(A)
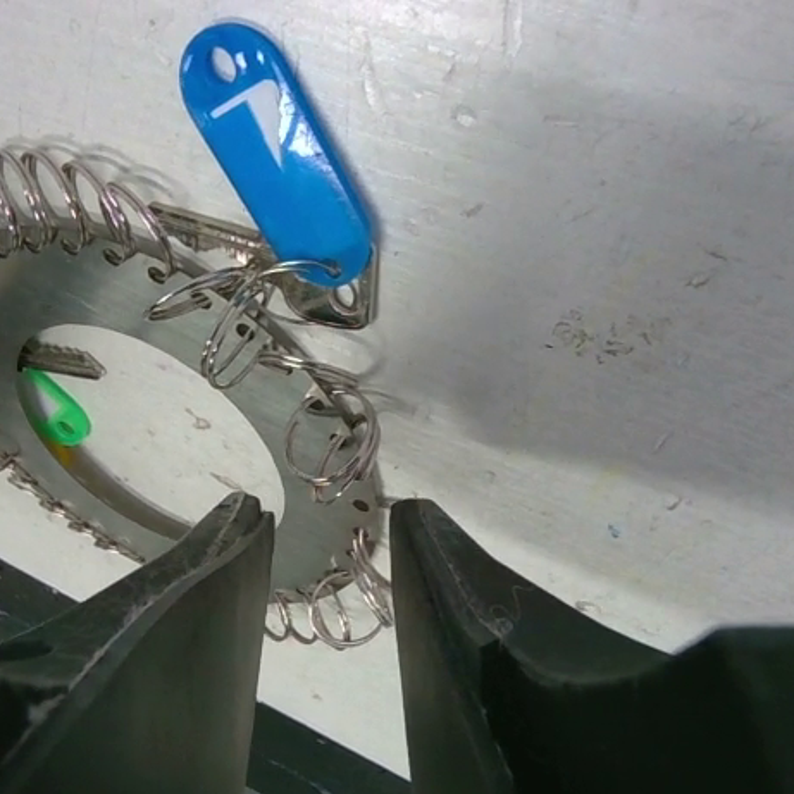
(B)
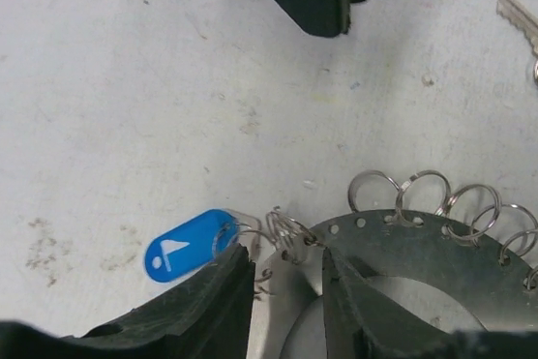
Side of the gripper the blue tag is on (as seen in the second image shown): left
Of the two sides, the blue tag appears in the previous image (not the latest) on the left.
